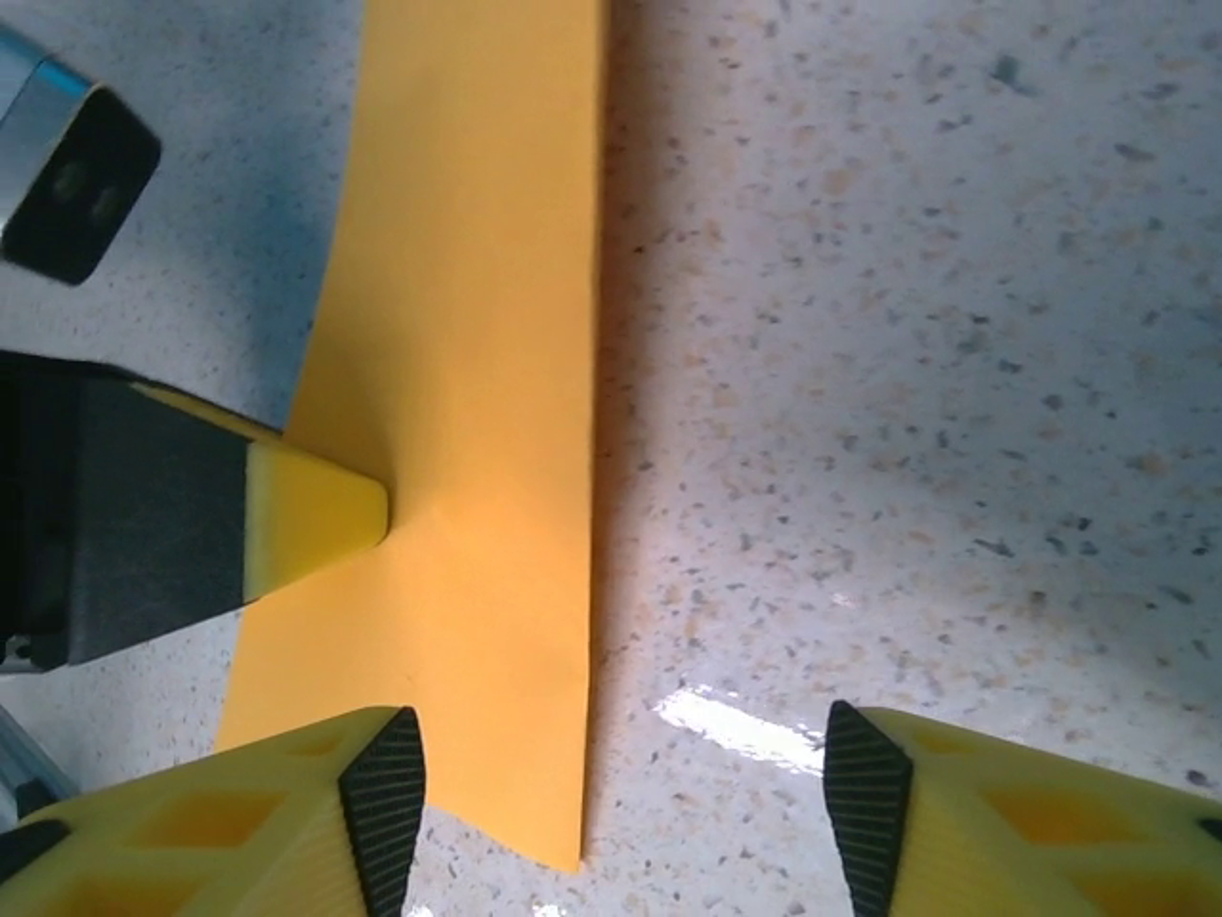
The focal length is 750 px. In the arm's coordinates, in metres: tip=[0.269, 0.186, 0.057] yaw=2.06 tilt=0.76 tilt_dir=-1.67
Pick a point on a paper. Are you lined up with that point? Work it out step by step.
Paper: pixel (447, 383)
Spot straight below the gripper: (802, 642)
Gap right in the picture ≈ -0.090 m
Gap up in the picture ≈ 0.049 m
Picture right, in the arm's axes = (cos(yaw), sin(yaw)) = (cos(2.06), sin(2.06)) = (-0.470, 0.883)
Picture up, in the arm's axes = (-sin(yaw), cos(yaw)) = (-0.883, -0.470)
Move = gap right × picture right + gap up × picture up = -0.090 × (-0.470, 0.883) + 0.049 × (-0.883, -0.470) = (-0.001, -0.102) m
Target = tip + move = (0.269, 0.186) + (-0.001, -0.102) = (0.268, 0.084) m
Length of the move = √((-0.001)² + (-0.102)²) = 0.102 m
Lined up (within 0.02 m)? 0.102 ≥ 0.02, so no
